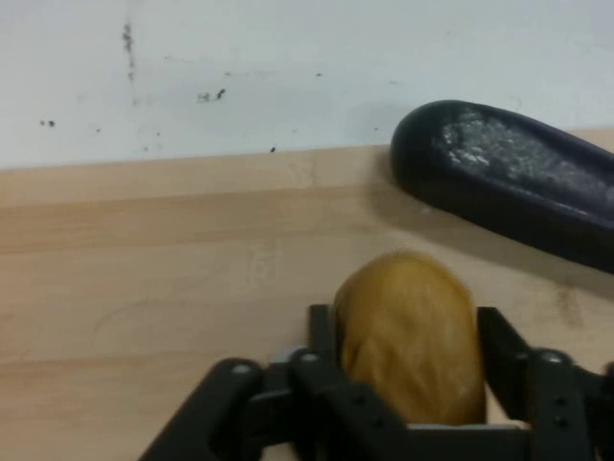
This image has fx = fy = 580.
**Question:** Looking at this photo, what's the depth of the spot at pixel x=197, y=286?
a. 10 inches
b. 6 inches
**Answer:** a

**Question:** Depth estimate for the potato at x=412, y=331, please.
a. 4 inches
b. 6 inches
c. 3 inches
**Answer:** b

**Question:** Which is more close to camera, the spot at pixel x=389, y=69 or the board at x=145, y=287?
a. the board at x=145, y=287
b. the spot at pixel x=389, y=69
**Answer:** a

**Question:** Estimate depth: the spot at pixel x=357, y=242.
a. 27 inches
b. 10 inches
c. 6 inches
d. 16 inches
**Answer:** b

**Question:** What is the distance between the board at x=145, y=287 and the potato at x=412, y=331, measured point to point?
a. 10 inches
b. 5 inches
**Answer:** b

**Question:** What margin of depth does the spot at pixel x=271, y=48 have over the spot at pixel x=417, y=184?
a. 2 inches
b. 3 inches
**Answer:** b

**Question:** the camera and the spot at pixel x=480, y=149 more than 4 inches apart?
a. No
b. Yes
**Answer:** b

